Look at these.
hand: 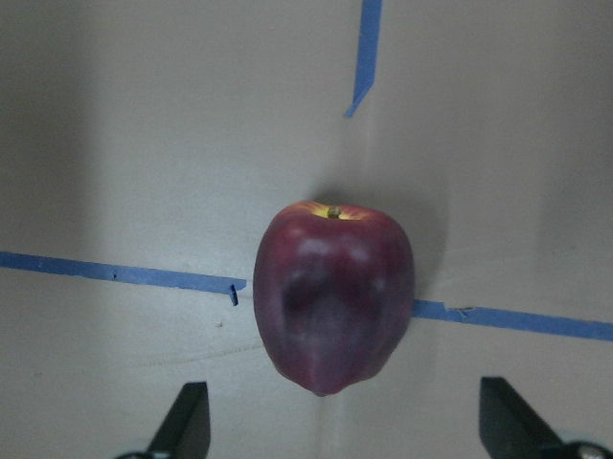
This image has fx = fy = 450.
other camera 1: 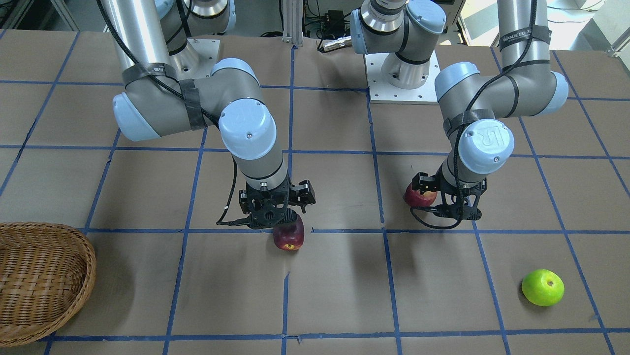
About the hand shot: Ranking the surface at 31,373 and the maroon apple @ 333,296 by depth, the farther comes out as the surface at 31,373.
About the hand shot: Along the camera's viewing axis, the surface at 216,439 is 27.1 cm out.
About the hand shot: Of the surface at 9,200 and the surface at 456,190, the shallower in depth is the surface at 456,190.
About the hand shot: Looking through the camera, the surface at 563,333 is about 23.2 cm away.
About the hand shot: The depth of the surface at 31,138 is 26.1 cm.
